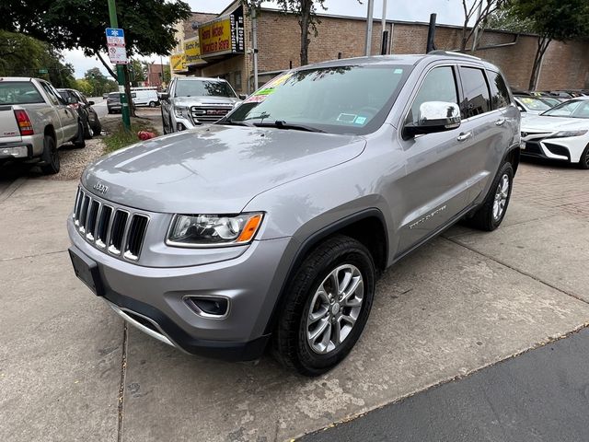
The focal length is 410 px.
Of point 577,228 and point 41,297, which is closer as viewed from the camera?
point 41,297

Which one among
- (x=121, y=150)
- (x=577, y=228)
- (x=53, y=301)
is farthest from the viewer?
(x=577, y=228)

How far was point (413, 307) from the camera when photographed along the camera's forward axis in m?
3.06

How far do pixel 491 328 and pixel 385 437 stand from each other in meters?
1.29

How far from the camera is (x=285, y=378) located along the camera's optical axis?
2354 millimetres

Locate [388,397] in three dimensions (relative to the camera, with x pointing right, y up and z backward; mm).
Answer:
(509, -952, -2197)

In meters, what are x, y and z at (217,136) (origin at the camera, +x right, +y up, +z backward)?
(-0.53, 0.58, -2.78)

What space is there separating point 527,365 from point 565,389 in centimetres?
23

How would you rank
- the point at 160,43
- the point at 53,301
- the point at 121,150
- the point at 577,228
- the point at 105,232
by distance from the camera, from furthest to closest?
the point at 160,43, the point at 577,228, the point at 53,301, the point at 121,150, the point at 105,232

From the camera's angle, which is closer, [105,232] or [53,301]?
[105,232]

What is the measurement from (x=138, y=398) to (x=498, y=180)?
3800 millimetres

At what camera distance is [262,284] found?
5.86 ft

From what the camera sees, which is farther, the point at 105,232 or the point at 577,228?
the point at 577,228

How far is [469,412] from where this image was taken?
209 centimetres

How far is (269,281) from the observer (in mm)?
1803

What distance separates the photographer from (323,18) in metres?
19.6

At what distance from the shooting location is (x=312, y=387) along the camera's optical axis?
228cm

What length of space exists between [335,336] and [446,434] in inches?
28.7

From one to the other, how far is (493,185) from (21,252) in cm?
482

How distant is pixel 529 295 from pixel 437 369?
135cm

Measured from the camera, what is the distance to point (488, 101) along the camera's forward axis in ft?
13.1

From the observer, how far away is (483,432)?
1.98 metres

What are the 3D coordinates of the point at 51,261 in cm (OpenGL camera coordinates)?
(-233, -38, -390)
